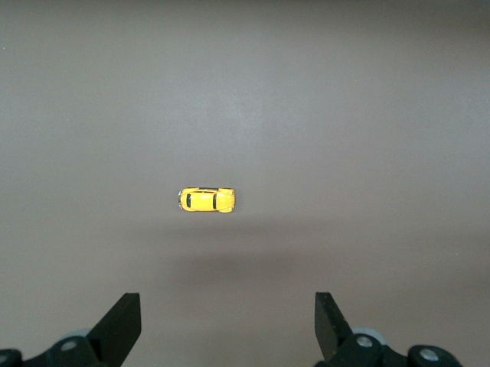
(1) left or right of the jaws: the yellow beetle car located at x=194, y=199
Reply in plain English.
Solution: For alignment with the yellow beetle car located at x=194, y=199, the direction of travel is left.
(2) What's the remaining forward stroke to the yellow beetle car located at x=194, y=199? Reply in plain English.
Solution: For the fingertips to be even with the yellow beetle car located at x=194, y=199, the arm must advance 40.5 cm.
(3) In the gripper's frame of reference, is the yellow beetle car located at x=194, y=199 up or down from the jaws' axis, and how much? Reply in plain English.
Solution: Viewed through the wrist-mounted camera, the yellow beetle car located at x=194, y=199 is displaced vertically from the gripper's boresight by 0.3 cm up.
